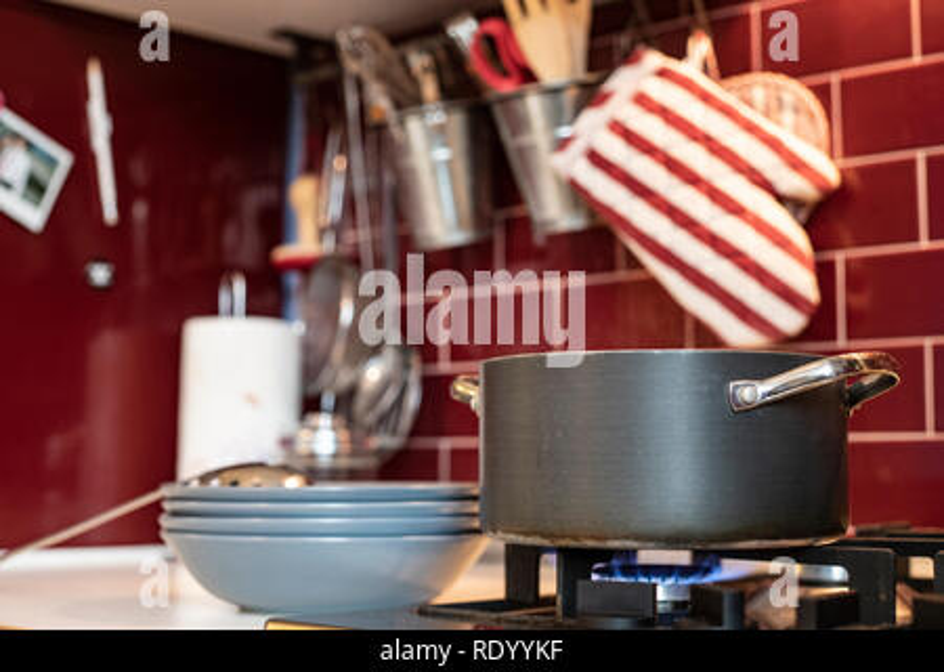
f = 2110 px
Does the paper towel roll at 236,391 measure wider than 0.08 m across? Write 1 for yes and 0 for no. 1
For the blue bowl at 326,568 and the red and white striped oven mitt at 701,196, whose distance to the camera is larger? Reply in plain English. Probably the red and white striped oven mitt.
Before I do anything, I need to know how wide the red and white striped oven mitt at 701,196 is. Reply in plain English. About 0.17 m.
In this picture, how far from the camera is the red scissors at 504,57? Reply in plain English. About 2.03 m.
